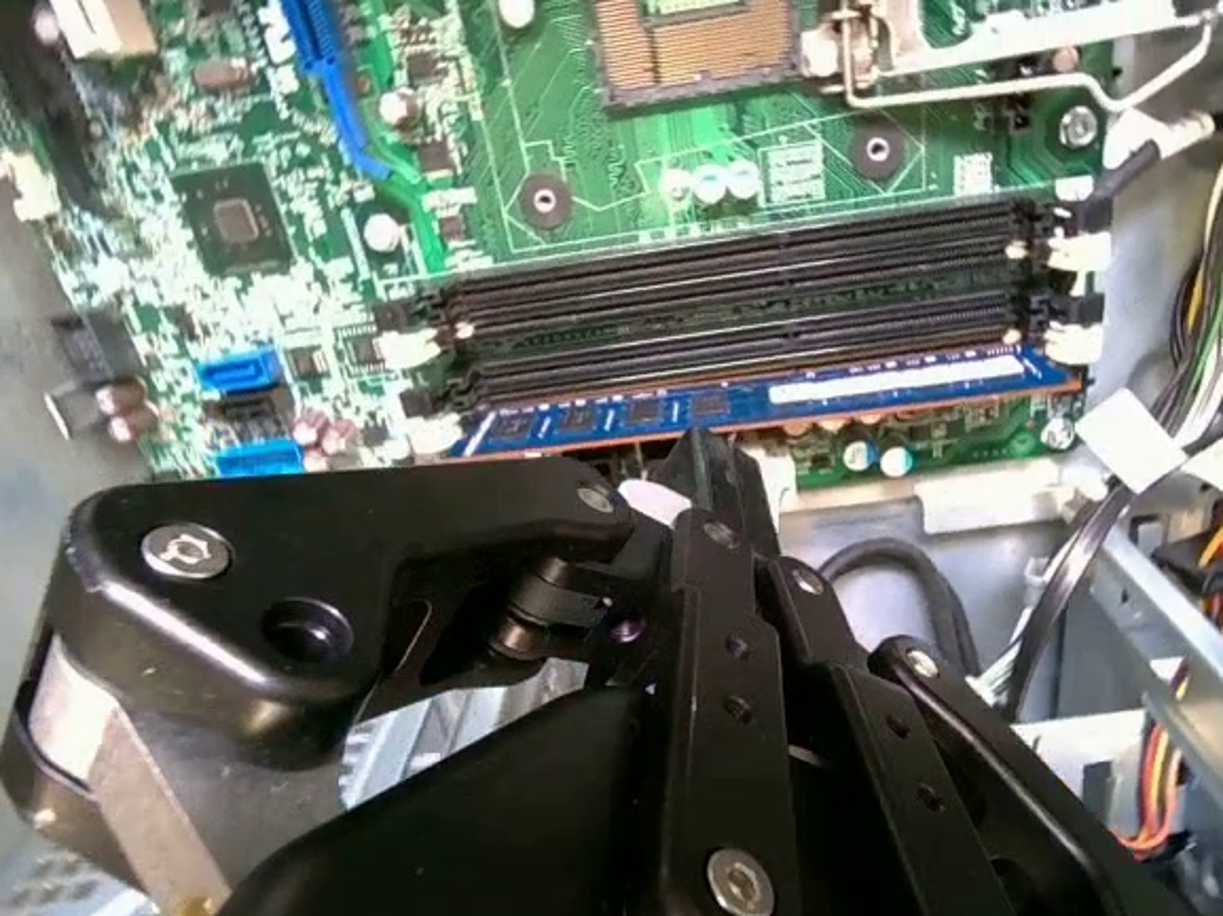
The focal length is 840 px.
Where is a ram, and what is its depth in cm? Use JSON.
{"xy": [764, 407], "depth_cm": 18.2}
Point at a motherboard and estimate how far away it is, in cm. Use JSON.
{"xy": [614, 180], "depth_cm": 18.9}
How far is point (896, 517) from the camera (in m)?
0.240
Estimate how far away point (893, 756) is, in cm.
8.8
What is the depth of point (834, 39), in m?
0.175
